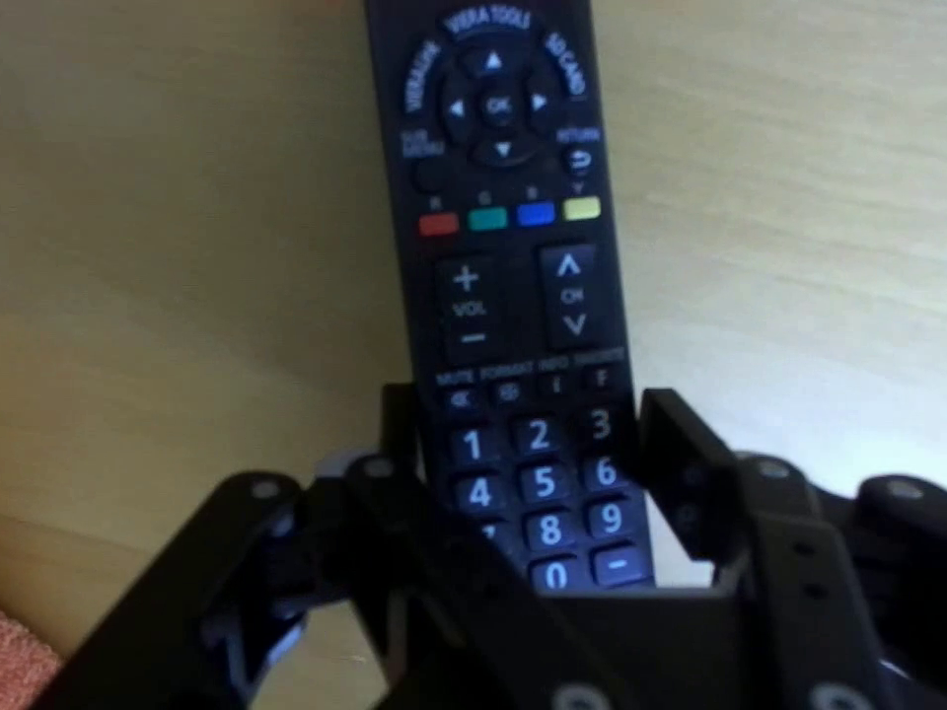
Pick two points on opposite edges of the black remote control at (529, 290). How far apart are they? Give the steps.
True span ≈ 4.6 cm
Edge pixels: (407, 305), (619, 279)
Span in pixels = √((619 − 407)² + (305 − 279)²) = 214 px
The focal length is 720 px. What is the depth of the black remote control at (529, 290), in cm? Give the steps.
Depth = focal length × true span / span in pixels = 720 × 4.6 / 214 = 15.5 cm
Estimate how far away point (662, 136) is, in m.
0.19
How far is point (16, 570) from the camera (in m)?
0.20
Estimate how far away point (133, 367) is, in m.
0.20
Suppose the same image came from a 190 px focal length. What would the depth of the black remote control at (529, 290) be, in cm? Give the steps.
Depth = focal length × true span / span in pixels = 190 × 4.6 / 214 = 4.1 cm
